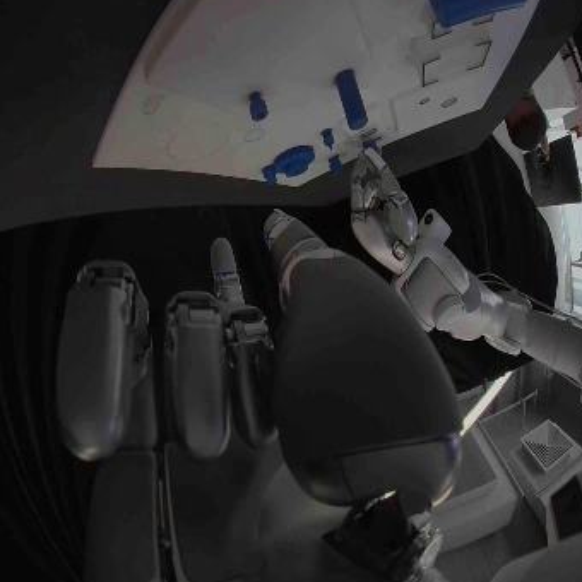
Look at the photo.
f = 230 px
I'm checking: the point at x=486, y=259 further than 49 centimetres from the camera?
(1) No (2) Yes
(2)
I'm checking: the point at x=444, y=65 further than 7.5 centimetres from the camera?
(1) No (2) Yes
(2)
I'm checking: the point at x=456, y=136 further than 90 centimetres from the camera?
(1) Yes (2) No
(2)
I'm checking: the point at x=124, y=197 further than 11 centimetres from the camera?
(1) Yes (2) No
(1)
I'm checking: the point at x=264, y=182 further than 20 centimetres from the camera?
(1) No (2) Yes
(2)
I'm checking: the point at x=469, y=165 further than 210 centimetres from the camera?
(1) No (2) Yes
(1)
